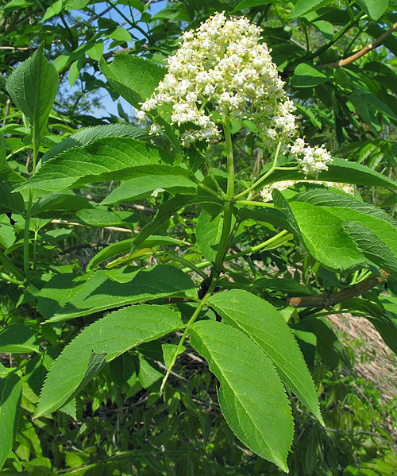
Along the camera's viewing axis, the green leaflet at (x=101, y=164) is 35.5 cm out.
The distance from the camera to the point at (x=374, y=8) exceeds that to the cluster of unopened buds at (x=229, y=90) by 10.6 cm.
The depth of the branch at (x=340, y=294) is 43.6 cm.
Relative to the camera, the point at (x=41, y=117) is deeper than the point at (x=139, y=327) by 8.0 cm.
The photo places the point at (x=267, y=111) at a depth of 39.8 cm.
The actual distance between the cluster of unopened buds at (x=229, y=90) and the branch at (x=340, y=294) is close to 16.0 cm.
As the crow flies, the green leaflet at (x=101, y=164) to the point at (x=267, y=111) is 11.5 cm.
